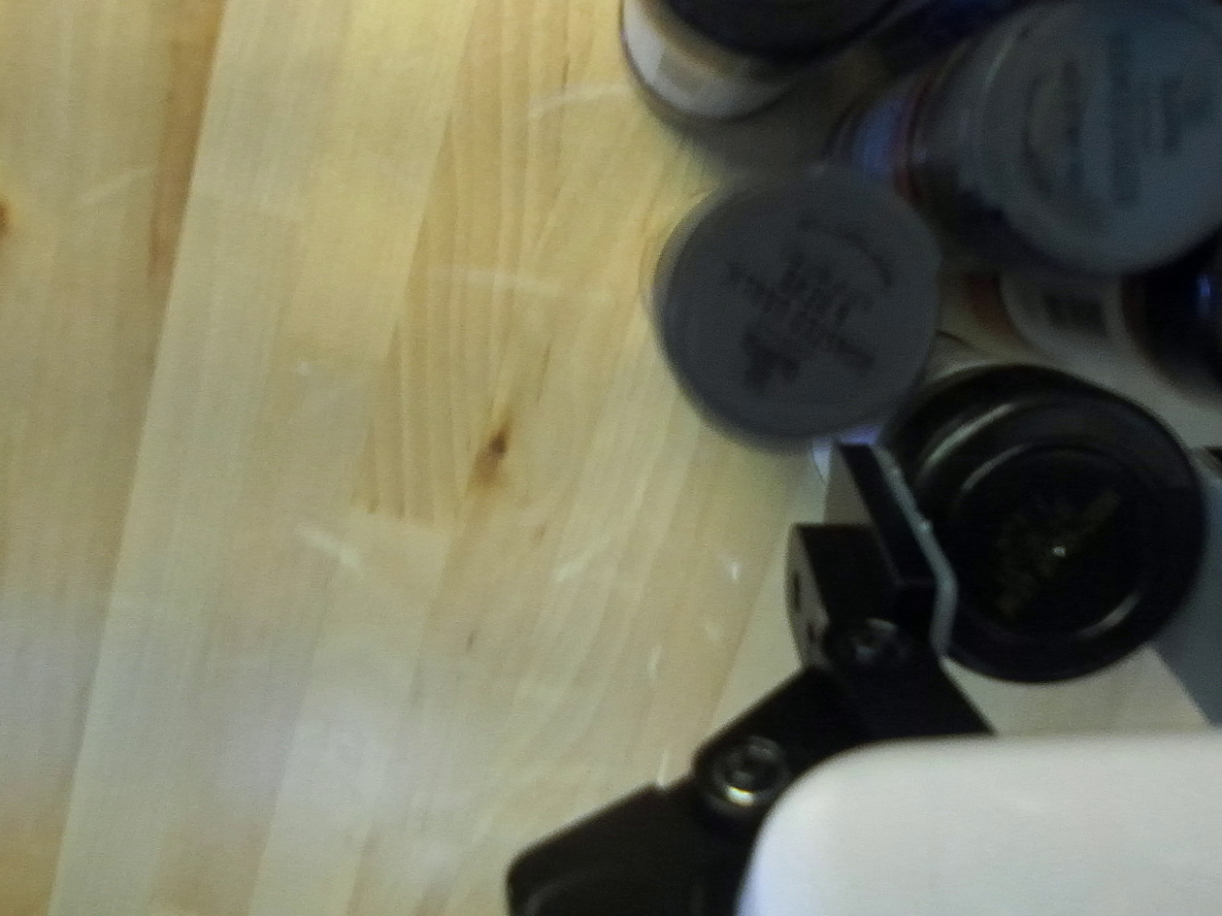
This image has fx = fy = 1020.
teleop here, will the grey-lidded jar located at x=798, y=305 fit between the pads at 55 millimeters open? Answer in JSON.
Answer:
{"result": true}
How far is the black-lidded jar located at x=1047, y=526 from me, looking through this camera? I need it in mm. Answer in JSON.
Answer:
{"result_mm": 154}
